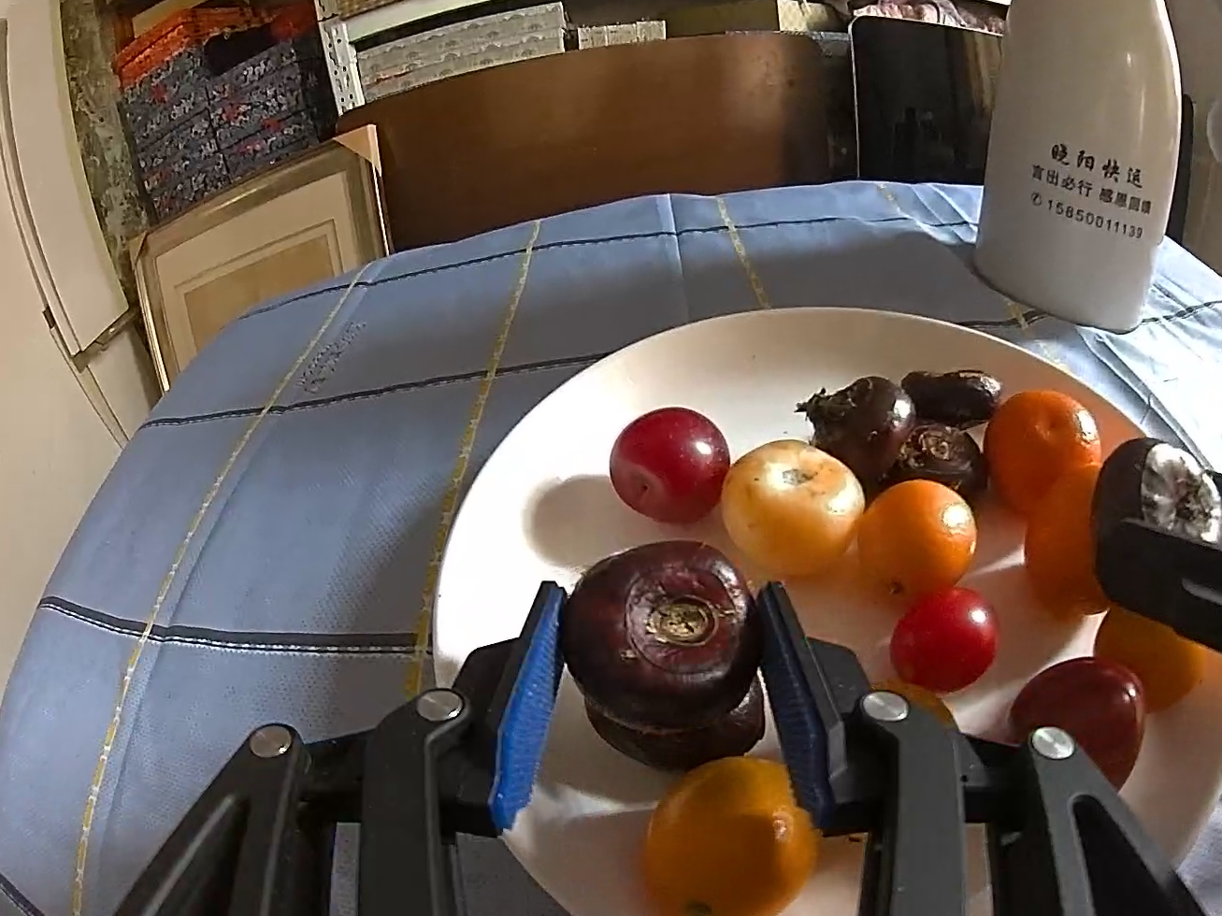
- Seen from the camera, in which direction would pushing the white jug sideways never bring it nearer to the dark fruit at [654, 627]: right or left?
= right
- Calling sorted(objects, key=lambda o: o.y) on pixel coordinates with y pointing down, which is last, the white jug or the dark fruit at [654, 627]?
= the dark fruit
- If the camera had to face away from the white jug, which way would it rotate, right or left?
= left
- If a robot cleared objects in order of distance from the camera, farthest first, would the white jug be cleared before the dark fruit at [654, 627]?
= yes
